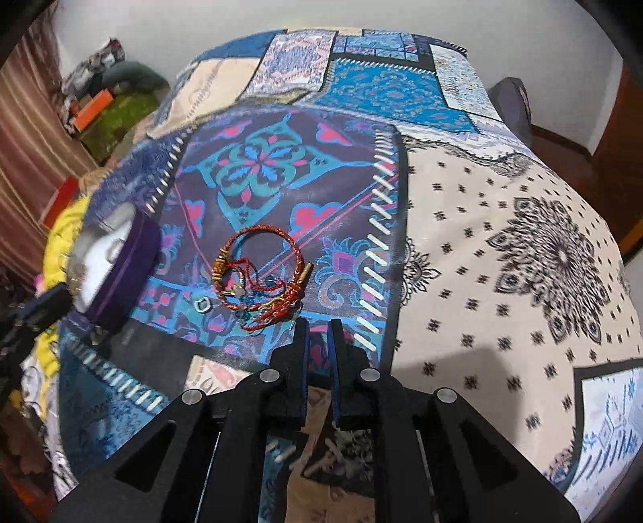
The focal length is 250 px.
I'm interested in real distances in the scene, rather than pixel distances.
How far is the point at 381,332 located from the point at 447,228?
0.242 ft

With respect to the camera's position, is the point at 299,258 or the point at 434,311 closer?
the point at 434,311

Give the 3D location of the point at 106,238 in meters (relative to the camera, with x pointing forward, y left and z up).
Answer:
(0.164, 0.185, 0.025)

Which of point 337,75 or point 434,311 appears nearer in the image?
point 434,311

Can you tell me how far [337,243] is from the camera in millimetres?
150

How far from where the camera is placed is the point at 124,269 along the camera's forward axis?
0.138 meters

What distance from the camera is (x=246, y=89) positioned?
0.411 metres

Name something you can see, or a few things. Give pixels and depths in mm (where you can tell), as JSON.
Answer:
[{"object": "braided bracelets", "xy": [257, 278]}, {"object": "patchwork bedspread", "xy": [502, 250], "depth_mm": 112}]

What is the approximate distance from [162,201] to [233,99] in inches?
13.54

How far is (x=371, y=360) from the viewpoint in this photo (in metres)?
0.123

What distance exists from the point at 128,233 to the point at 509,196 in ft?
0.887

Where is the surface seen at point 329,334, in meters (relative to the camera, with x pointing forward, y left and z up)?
(0.114, -0.008, -0.032)

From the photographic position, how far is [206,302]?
150mm

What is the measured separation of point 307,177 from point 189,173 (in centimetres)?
11.1

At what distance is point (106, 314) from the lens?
0.425 feet

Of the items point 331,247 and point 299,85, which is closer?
point 331,247

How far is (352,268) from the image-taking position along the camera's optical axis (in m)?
0.147

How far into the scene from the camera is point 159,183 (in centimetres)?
20.3
